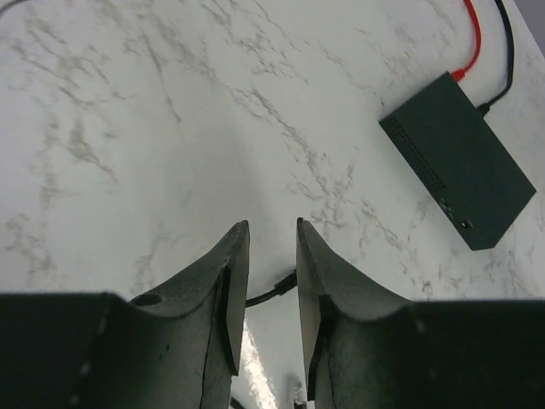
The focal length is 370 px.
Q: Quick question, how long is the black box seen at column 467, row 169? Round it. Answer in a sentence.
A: Lengthwise, the black box seen at column 467, row 169 comes in at around 16 centimetres.
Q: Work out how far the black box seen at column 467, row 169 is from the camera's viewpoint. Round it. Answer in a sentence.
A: The picture puts the black box seen at column 467, row 169 at a depth of 36 centimetres.
